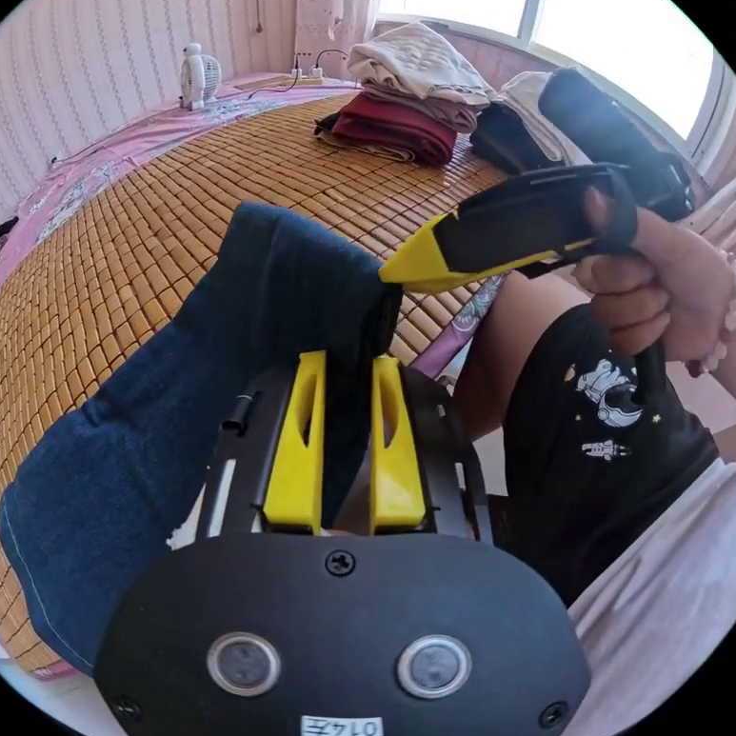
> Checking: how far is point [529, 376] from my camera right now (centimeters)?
About 25 cm
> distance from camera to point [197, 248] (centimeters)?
About 29 cm
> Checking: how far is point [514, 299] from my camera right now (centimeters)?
About 30 cm
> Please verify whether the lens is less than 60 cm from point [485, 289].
Yep
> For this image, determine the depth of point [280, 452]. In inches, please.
About 3 in
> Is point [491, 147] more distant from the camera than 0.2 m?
Yep
